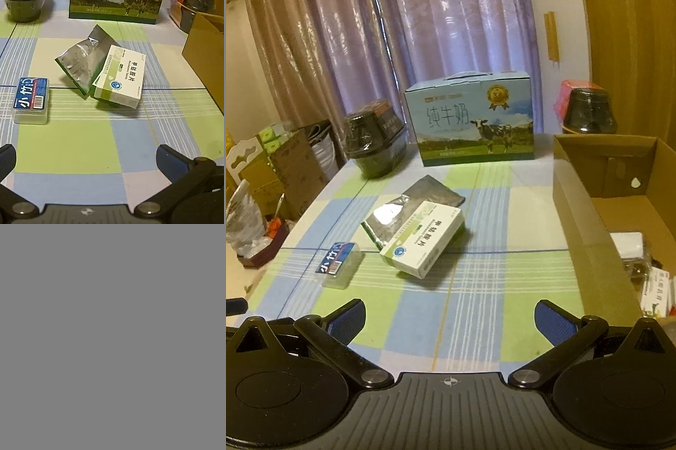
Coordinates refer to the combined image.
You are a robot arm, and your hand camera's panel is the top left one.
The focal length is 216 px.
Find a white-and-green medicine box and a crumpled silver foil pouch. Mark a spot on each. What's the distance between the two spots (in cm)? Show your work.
White-and-green medicine box: at (121, 76), depth ~ 35.1 cm
Crumpled silver foil pouch: at (81, 61), depth ~ 38.4 cm
Offset across the image ~ 7.4 cm
Depth offset = 38.4 - 35.1 = 3.3 cm
Straight-line distance = sqrt(offset across the image**2 + depth offset**2) = sqrt(7.4**2 + 3.3**2) = 8.1 cm
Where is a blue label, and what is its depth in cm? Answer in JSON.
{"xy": [31, 99], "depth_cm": 32.7}
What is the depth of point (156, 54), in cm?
51.0
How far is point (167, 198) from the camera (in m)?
0.064
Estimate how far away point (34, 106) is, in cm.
31.8
